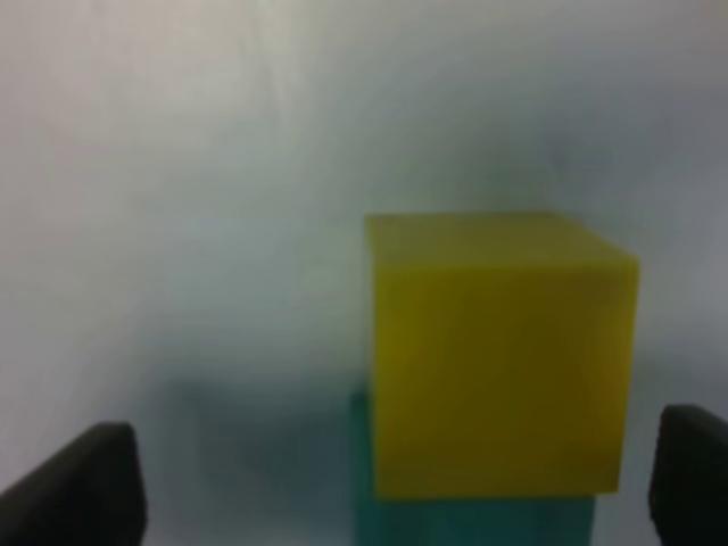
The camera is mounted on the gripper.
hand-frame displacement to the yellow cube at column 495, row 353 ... right by 1.7 cm / up by 2.3 cm / back by 0.8 cm
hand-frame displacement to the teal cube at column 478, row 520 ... right by 1.6 cm / down by 0.8 cm / back by 1.0 cm
